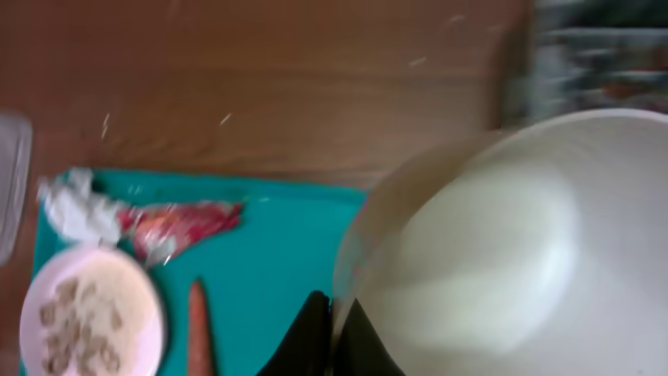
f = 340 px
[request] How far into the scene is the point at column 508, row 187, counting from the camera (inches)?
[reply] 5.3
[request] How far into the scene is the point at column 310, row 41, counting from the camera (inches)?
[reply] 14.3
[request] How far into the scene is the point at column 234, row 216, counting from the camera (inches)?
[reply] 13.7
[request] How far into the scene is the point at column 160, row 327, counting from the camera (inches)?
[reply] 14.0
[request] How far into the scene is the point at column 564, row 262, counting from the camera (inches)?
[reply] 5.5
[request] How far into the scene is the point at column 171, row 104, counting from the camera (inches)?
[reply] 15.5
